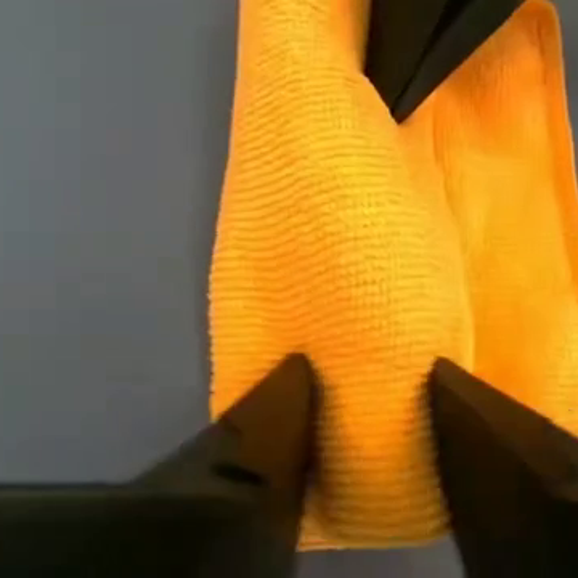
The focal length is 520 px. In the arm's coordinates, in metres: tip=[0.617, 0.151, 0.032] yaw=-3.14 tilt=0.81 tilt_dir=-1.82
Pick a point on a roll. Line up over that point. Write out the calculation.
Roll: pixel (368, 400)
Spot straight below the gripper: (360, 378)
Error right in the picture ≈ -0.004 m
Error up in the picture ≈ -0.008 m
Picture right, in the arm's axes = (cos(yaw), sin(yaw)) = (cos(-3.14), sin(-3.14)) = (-1.000, -0.002)
Picture up, in the arm's axes = (-sin(yaw), cos(yaw)) = (0.002, -1.000)
Move = error right × picture right + error up × picture up = -0.004 × (-1.000, -0.002) + (-0.008) × (0.002, -1.000) = (0.004, 0.008) m
Target = tip + move = (0.617, 0.151) + (0.004, 0.008) = (0.621, 0.159) m
Distance to move = √(0.004² + 0.008²) = 0.009 m
Lined up before moving (within 0.02 m)? 0.009 < 0.02, so yes
